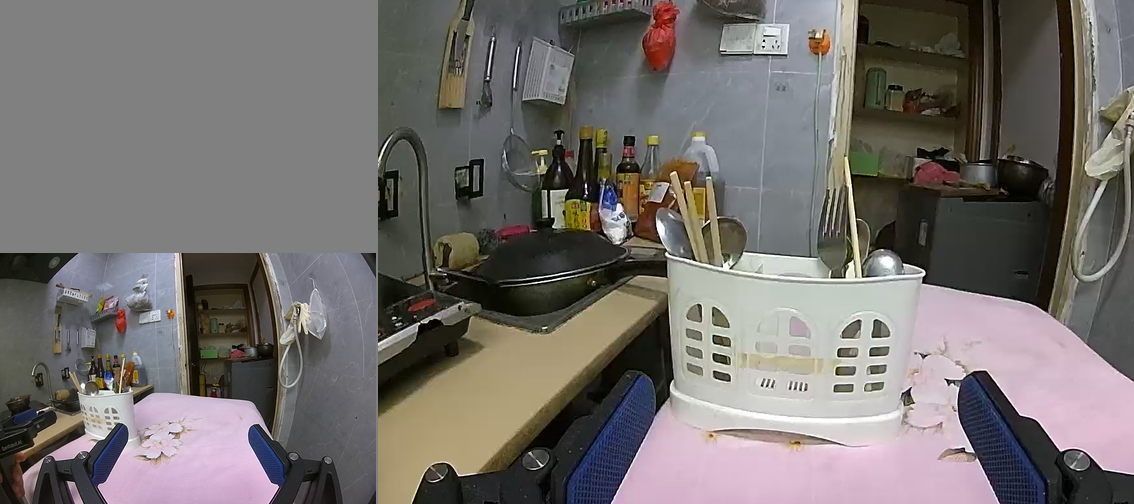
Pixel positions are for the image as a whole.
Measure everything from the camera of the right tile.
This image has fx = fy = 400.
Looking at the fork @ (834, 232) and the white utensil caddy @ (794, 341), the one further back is the fork.
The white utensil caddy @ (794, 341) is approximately 17.6 centimeters in width.
